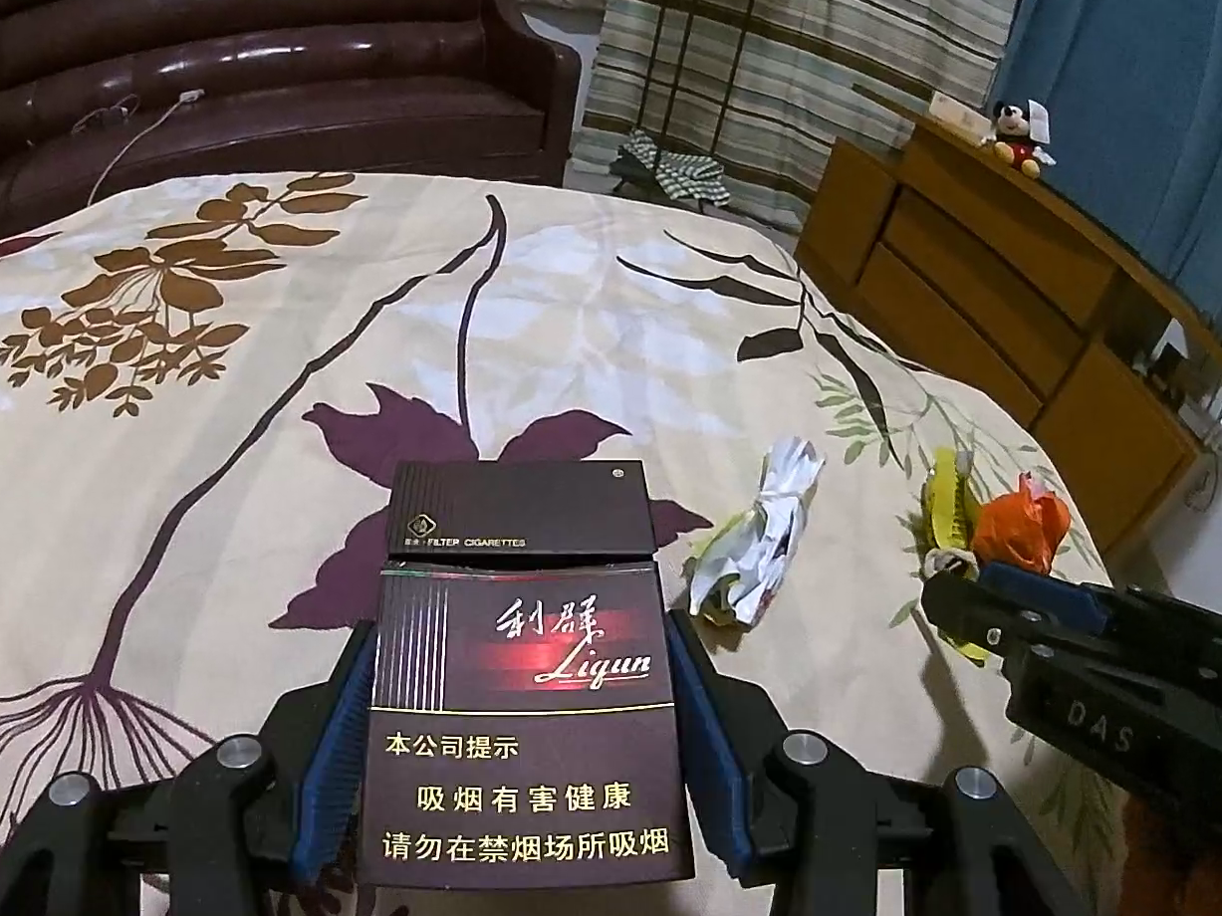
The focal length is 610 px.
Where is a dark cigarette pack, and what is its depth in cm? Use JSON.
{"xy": [526, 708], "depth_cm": 10.0}
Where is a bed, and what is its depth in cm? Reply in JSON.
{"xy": [13, 509], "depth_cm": 15.2}
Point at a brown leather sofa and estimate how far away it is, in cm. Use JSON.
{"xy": [252, 71], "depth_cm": 138.9}
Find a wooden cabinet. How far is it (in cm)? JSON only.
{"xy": [1009, 310], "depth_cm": 100.8}
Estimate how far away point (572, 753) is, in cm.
9.5
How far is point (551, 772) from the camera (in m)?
0.093
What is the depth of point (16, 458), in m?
0.165
